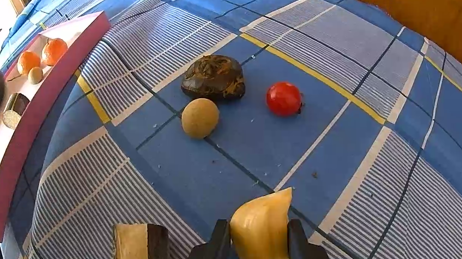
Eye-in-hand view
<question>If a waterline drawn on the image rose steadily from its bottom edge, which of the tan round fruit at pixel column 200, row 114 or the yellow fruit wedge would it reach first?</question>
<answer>The yellow fruit wedge.</answer>
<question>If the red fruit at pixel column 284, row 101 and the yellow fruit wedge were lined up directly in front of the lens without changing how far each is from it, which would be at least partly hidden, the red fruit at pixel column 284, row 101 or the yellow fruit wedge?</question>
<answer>The red fruit.</answer>
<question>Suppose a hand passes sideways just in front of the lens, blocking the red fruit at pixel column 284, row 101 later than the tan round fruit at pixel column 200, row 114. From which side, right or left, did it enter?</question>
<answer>Left.</answer>
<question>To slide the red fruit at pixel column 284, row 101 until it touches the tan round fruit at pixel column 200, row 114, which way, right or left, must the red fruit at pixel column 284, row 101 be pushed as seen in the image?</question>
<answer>Left.</answer>
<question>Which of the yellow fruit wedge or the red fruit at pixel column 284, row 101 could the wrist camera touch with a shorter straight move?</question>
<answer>The yellow fruit wedge.</answer>
